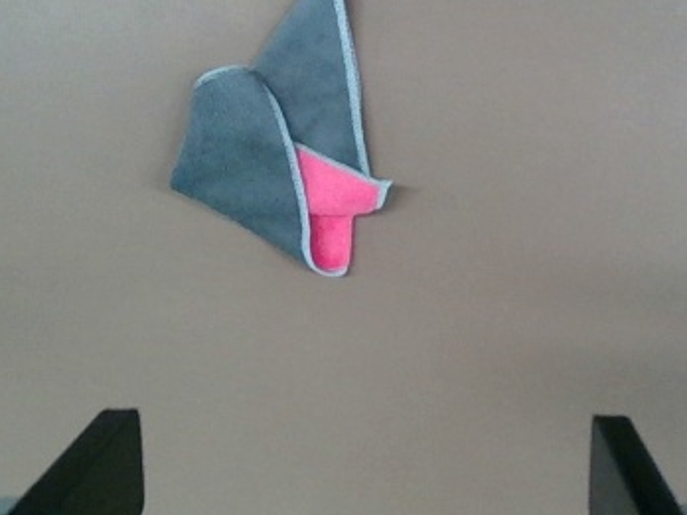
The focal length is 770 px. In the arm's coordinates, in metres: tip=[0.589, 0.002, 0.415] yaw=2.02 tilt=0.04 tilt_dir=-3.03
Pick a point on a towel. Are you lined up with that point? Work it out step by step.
Towel: pixel (271, 154)
Where the gripper would land: (396, 190)
Offset right in the picture ≈ -0.090 m
Offset up in the picture ≈ 0.030 m
Picture right, in the arm's axes = (cos(yaw), sin(yaw)) = (cos(2.02), sin(2.02)) = (-0.434, 0.901)
Picture up, in the arm's axes = (-sin(yaw), cos(yaw)) = (-0.901, -0.434)
Move = offset right × picture right + offset up × picture up = -0.090 × (-0.434, 0.901) + 0.030 × (-0.901, -0.434) = (0.012, -0.094) m
Goal = tip + move = (0.589, 0.002) + (0.012, -0.094) = (0.601, -0.092) m
Length of the move = √(0.012² + (-0.094)²) = 0.095 m
Lined up (within 0.02 m)? 0.095 ≥ 0.02, so no
